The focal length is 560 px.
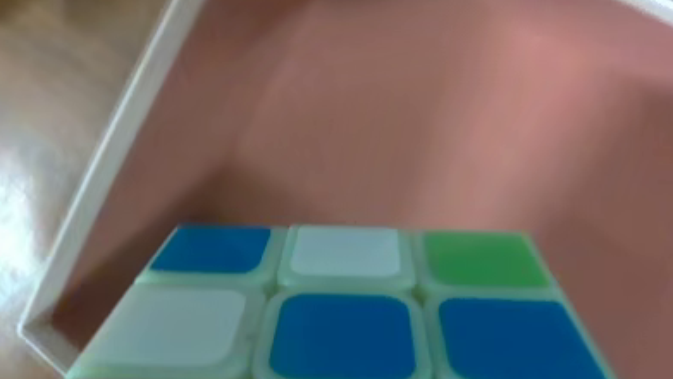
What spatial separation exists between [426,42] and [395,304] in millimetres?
188

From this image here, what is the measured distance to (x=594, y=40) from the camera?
0.21 metres

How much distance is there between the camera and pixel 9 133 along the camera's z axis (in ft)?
1.03

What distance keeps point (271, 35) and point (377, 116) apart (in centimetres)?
5.9

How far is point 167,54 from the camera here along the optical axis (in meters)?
0.18

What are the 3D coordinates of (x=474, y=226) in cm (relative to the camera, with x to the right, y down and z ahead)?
(5.9, 1.6, 24.1)

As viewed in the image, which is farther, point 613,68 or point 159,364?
point 613,68

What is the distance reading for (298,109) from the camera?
26.2 cm

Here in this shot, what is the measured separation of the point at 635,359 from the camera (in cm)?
22.4

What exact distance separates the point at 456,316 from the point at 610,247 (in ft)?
0.58

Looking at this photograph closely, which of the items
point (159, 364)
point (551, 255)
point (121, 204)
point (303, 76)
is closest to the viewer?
point (159, 364)

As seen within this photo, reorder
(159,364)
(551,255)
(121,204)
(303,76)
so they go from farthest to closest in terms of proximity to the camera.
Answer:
1. (303,76)
2. (551,255)
3. (121,204)
4. (159,364)

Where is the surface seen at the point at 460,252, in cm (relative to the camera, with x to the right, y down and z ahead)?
(2.0, 1.0, 8.9)

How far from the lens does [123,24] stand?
0.955ft

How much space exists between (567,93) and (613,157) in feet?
0.10

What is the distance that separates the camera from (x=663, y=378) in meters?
0.22

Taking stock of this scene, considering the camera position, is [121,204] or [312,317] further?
[121,204]

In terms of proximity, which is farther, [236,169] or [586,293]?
[236,169]

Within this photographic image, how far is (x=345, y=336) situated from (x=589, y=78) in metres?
0.20

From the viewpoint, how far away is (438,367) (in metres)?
0.07

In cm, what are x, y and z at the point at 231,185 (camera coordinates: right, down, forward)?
(-5.2, -0.2, 27.3)

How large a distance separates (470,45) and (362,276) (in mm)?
181

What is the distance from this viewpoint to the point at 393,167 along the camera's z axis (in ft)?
0.82
